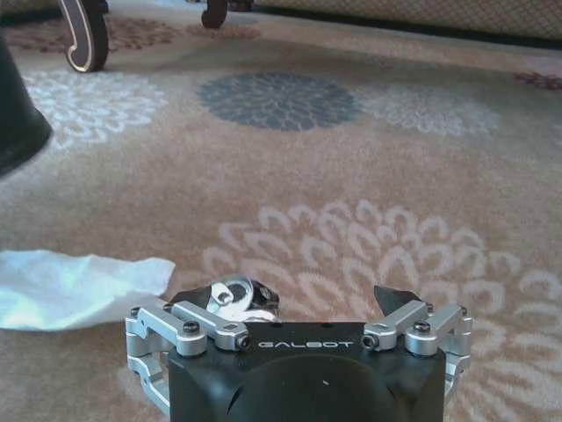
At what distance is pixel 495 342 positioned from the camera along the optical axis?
31.4 centimetres

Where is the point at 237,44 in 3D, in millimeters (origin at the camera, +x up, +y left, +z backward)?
(588, 136, -1192)

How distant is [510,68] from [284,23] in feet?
3.099

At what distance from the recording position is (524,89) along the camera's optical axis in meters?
0.975

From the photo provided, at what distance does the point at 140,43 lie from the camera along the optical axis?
43.73 inches

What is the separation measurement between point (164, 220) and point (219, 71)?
0.634m

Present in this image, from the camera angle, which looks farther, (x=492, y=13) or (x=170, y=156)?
(x=492, y=13)

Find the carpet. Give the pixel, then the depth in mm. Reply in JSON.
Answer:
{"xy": [369, 176], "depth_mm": 538}

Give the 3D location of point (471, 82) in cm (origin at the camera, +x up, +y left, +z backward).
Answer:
(38.5, -57.3, -100.0)

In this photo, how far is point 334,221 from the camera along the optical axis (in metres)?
0.442

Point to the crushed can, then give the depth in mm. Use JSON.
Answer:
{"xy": [239, 298], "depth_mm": 287}

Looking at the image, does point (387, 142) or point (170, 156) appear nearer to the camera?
point (170, 156)

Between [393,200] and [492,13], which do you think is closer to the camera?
[393,200]

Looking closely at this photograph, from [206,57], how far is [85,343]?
0.940 metres

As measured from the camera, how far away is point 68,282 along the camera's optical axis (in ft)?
1.096

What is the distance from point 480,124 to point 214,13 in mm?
1110

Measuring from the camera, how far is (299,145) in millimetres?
605

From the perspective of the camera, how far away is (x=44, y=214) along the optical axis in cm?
41.8

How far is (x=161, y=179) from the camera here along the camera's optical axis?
493 millimetres
